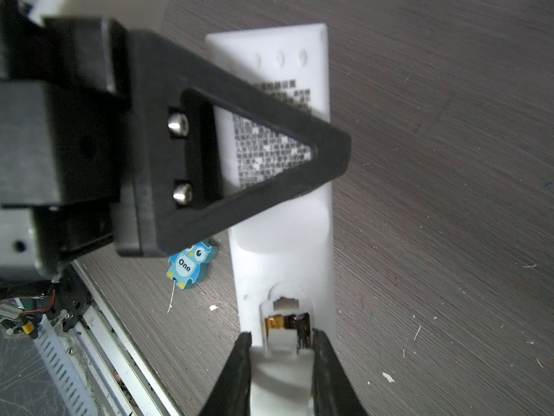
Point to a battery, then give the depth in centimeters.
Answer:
(277, 321), 10.3 centimeters

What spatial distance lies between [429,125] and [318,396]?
0.34 meters

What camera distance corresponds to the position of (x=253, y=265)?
10.5 centimetres

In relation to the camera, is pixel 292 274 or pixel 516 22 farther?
pixel 516 22

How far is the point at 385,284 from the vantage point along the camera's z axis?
0.906 ft

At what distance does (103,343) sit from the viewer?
357mm

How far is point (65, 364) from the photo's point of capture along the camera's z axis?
1.189ft

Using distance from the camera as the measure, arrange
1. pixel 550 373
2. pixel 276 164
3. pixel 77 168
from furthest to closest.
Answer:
pixel 550 373 > pixel 276 164 > pixel 77 168

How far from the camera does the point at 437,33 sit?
0.33 meters

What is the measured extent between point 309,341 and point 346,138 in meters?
0.09

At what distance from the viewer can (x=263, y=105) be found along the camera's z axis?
8.3 cm

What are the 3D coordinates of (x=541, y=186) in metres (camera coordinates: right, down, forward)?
(0.300, -0.023, 0.258)

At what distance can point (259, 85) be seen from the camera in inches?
3.57

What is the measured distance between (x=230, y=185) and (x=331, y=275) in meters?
0.06

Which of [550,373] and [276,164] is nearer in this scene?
[276,164]

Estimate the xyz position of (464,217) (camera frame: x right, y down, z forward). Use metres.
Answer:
(0.222, 0.011, 0.271)

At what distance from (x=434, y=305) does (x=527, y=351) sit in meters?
0.09

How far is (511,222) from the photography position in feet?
0.84
